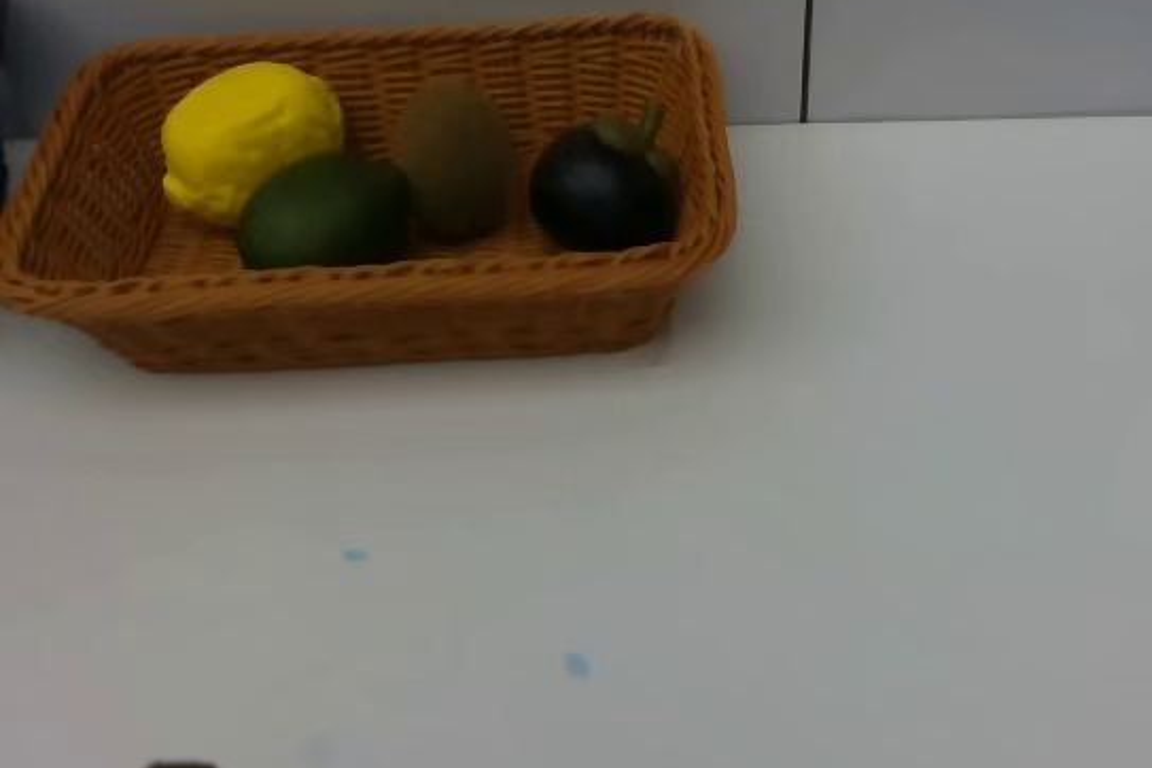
[request] If this photo were mirrored left-to-right, would the lemon appear on the right or left of the kiwi?
[reply] Right.
[request] If the lemon were turned to face the kiwi, would it be facing to the right or left in the photo?
[reply] Right.
[request] If this photo were flipped top-to-bottom, on which side would the orange basket seen at (x=382, y=325) appear, right or left?
[reply] Left.
